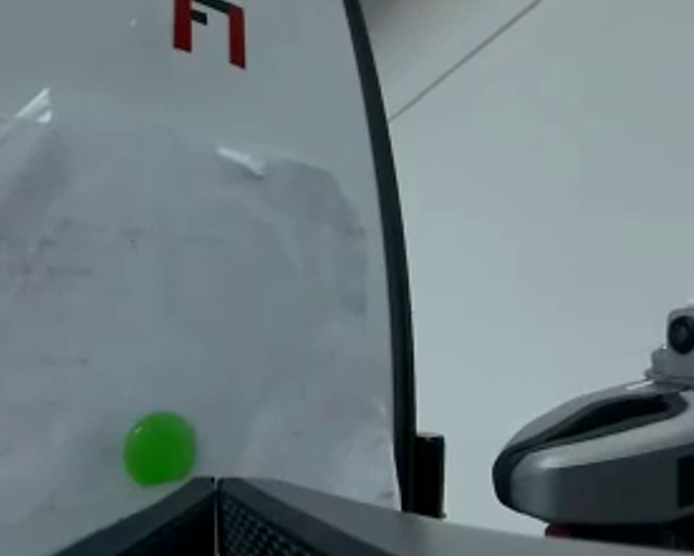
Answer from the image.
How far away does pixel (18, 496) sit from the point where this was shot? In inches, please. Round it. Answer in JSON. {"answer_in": 3}
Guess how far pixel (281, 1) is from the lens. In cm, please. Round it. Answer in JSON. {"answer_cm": 25}
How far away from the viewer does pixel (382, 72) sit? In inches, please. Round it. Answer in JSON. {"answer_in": 65}
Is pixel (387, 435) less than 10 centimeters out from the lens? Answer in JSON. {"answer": false}
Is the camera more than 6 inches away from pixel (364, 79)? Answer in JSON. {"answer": true}
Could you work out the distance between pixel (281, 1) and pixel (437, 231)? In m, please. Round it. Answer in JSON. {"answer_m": 1.15}
